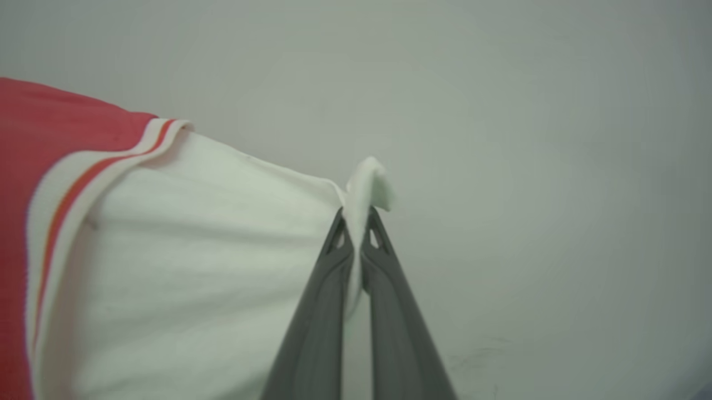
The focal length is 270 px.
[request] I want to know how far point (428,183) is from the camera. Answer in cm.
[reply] Somewhere near 31.2 centimeters.
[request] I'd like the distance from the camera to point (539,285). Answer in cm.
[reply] Roughly 38.3 centimeters.
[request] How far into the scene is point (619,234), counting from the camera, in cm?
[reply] It's 36.2 centimeters away.
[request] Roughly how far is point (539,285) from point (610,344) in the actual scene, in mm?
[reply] approx 231 millimeters
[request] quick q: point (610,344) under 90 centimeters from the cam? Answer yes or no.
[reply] yes
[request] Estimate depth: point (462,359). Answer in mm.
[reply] 427 millimeters or so.
